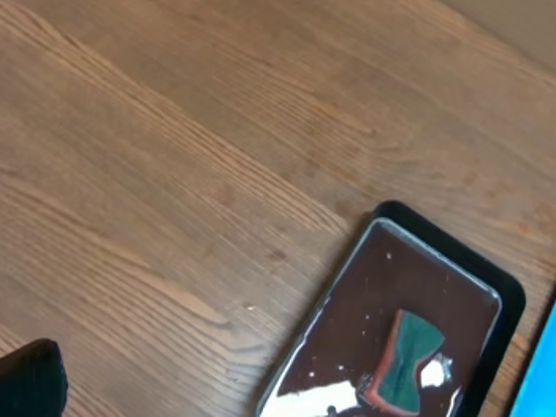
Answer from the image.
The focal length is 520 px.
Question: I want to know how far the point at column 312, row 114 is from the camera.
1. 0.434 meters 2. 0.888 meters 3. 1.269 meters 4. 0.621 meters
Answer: 4. 0.621 meters

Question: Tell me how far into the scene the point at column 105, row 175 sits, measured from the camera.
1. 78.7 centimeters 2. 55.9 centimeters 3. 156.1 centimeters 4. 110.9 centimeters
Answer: 2. 55.9 centimeters

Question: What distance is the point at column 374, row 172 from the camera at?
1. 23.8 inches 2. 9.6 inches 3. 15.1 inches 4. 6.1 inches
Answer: 1. 23.8 inches

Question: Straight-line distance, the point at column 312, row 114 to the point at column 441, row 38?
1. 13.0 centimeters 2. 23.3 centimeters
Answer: 2. 23.3 centimeters

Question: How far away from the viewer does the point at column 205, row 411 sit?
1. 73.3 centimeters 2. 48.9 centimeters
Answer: 2. 48.9 centimeters

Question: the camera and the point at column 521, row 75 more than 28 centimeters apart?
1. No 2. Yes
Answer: 2. Yes

